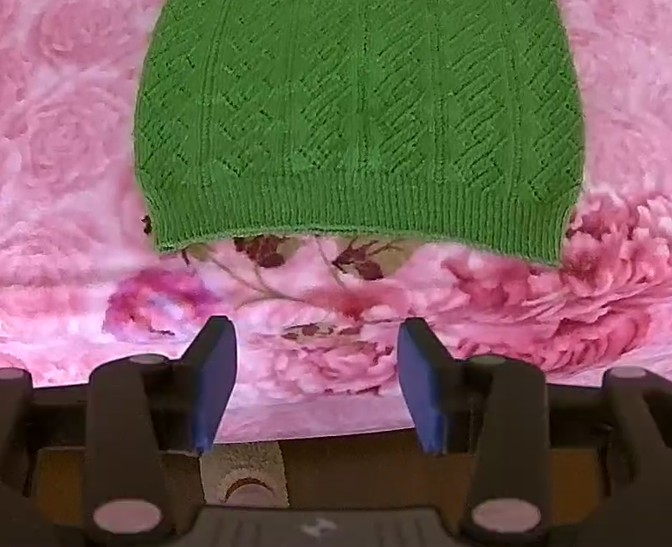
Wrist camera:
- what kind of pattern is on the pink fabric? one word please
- floral
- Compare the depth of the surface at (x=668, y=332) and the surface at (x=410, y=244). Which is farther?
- The surface at (x=668, y=332)
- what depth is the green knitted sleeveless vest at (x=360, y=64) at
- ~547 millimetres
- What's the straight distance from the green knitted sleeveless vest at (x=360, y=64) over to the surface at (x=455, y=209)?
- ~157 millimetres
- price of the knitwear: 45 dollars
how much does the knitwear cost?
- the knitwear costs 45 dollars.
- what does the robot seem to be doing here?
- handling or folding a garment
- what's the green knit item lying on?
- a pink patterned cloth
